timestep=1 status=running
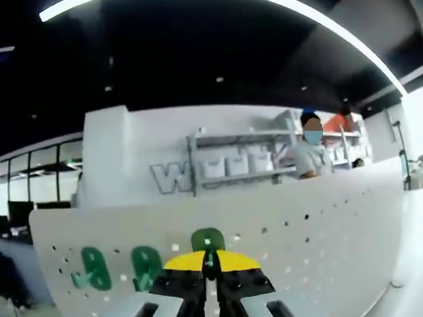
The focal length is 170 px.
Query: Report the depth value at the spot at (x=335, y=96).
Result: Around 2.87 m
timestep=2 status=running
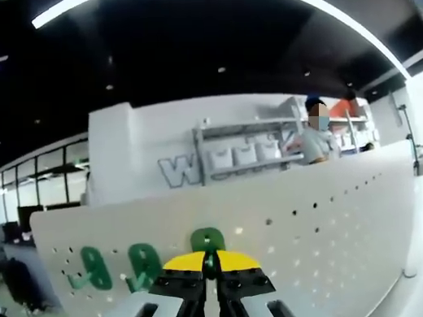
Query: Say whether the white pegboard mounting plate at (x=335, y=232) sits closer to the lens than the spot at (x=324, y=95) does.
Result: Yes
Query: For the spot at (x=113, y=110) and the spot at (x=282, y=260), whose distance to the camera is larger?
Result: The spot at (x=113, y=110)
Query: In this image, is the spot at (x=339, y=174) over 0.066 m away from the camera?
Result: Yes
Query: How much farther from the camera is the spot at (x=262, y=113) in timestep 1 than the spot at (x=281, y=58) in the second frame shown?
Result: 0.97 m
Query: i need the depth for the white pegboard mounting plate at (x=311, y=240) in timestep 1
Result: Around 0.15 m
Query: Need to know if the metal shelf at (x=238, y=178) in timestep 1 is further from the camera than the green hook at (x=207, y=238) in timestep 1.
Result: Yes
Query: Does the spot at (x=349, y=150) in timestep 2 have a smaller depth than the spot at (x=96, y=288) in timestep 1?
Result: No
